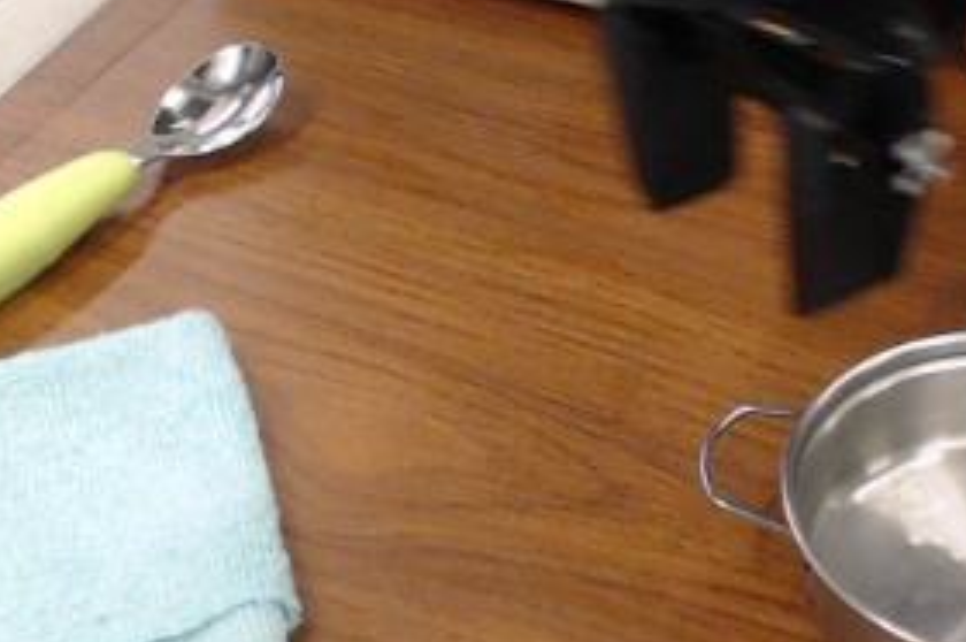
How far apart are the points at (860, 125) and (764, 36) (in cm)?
4.3
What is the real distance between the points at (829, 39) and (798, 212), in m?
0.037
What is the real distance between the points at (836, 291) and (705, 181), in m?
0.060
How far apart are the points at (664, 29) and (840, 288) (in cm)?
6.9
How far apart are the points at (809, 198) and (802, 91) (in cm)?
2.2
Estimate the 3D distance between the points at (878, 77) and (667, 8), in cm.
6.6
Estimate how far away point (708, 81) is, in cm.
46.3
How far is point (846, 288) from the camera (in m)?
0.433
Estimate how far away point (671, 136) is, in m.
0.465
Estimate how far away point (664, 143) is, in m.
0.465
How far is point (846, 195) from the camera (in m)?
0.406
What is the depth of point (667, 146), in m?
0.466
